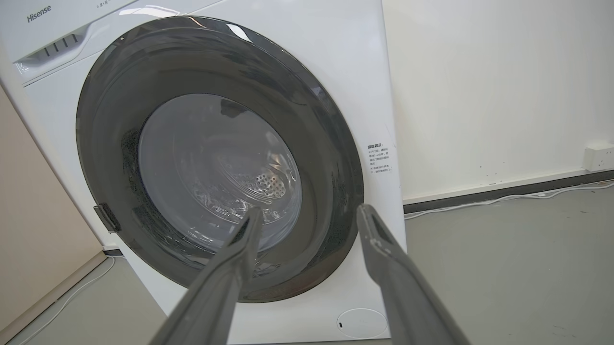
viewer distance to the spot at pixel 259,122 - 33.5 centimeters
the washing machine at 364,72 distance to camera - 27.9 centimeters
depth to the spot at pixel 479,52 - 58.2 centimeters
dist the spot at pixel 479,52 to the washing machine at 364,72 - 51.3 centimeters
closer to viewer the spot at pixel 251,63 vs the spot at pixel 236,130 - the spot at pixel 251,63
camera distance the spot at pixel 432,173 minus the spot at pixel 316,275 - 33.4 centimeters
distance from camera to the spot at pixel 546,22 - 54.0 centimeters
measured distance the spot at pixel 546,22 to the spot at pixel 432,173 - 46.4 centimeters
